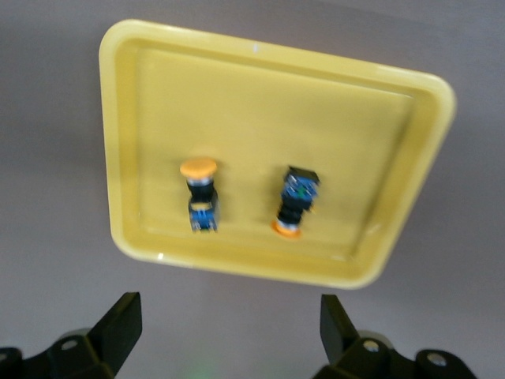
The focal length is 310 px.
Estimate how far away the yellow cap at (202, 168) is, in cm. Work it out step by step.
Actual span ≈ 3.9 cm
Edge pixels: (180, 168), (216, 168)
Apparent span = 216 - 180 = 36 px
Depth = focal length * actual span / apparent span = 310 * 3.9 / 36 = 33.6 cm
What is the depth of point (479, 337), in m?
0.476
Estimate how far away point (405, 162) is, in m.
0.326
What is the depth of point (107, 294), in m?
0.453
